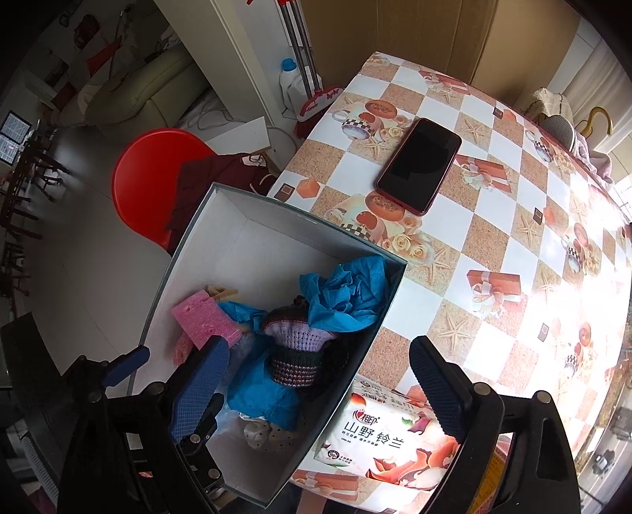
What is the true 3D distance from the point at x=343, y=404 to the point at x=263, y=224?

approximately 23 cm

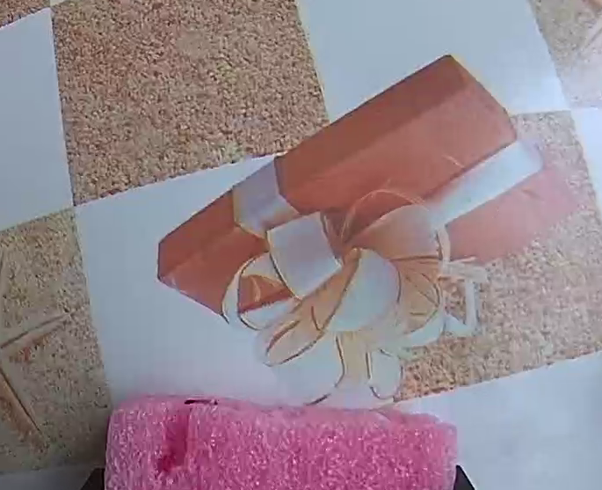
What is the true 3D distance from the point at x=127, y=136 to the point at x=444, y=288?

approximately 8 cm

